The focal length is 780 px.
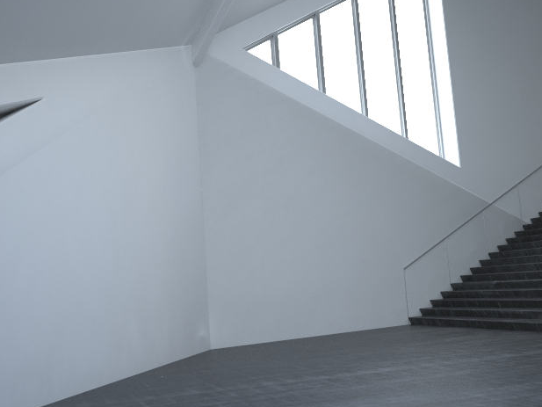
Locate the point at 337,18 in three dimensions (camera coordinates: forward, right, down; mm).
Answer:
(18815, 1633, -4531)

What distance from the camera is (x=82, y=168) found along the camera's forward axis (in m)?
10.3

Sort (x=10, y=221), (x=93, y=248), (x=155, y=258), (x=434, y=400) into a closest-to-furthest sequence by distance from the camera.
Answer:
(x=434, y=400) < (x=10, y=221) < (x=93, y=248) < (x=155, y=258)

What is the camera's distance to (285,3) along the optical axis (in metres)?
17.1

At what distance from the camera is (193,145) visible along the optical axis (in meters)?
15.1

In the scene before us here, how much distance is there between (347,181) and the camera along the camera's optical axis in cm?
1752

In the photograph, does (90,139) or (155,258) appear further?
(155,258)

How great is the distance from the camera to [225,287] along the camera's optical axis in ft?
50.5

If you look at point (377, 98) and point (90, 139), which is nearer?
point (90, 139)

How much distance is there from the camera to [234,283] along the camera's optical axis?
15506 mm

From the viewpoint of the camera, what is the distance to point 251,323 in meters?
15.6

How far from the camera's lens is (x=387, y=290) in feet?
58.4

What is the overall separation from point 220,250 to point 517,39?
1168cm

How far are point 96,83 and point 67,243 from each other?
8.57ft

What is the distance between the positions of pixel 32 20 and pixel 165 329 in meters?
5.77

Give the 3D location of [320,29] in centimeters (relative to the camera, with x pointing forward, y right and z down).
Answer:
(1828, 117, -413)

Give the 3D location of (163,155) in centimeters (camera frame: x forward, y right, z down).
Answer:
(1341, -185, -83)

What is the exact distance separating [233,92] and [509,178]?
877 centimetres

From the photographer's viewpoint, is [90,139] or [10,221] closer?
[10,221]

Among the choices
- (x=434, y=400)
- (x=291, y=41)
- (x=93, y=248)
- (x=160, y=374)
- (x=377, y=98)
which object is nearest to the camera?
(x=434, y=400)

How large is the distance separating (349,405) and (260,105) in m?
9.87

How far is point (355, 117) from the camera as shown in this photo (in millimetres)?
17910

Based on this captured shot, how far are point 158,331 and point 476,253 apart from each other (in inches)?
394
